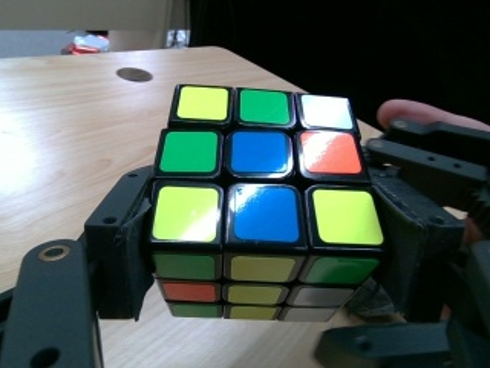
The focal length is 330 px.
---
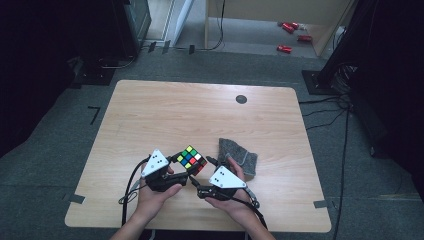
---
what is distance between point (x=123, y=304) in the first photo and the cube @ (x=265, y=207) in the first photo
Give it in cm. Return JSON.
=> {"estimate_cm": 4.0}
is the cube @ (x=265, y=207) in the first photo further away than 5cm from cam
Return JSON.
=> {"estimate": true}
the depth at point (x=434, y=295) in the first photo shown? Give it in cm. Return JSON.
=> {"estimate_cm": 7.4}
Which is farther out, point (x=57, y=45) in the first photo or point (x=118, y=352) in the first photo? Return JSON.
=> {"estimate": "point (x=57, y=45) in the first photo"}
